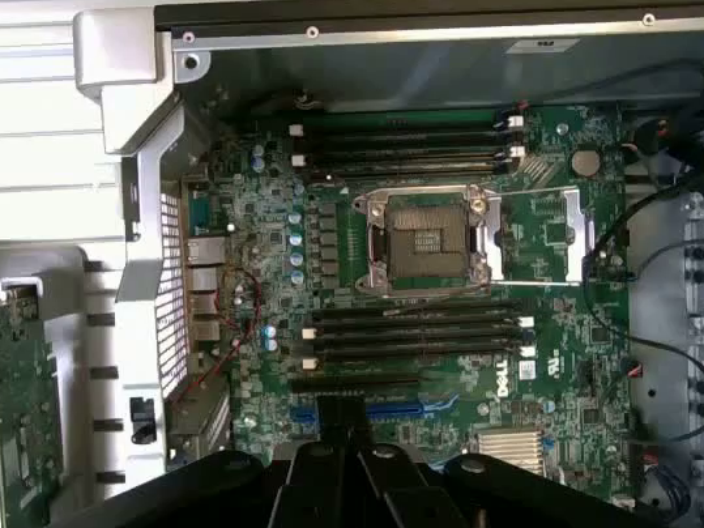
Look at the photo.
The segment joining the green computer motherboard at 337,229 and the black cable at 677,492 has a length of 0.303 m.
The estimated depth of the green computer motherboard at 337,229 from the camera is 0.358 m.
